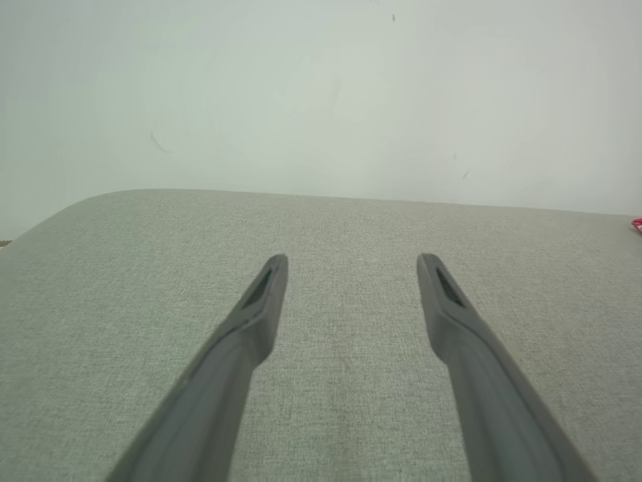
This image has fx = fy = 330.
Relative to the camera, is the point at (110, 316) nearer than the point at (618, 225)?
A) No
B) Yes
B)
Relative to the camera, is the point at (106, 161) nearer than the point at (333, 353)?
A) No
B) Yes
A)
Relative to the camera, is the point at (199, 323) nearer than the point at (59, 155)?
A) No
B) Yes
B)
How far into the scene is the point at (233, 29), counting from the camera?
A) 900 millimetres
B) 1646 millimetres
C) 492 millimetres
C)
If I drew a straight line from the point at (233, 29) to the point at (110, 316), how long would it be?
A) 997 millimetres
B) 669 millimetres
C) 1486 millimetres
D) 449 millimetres
D)
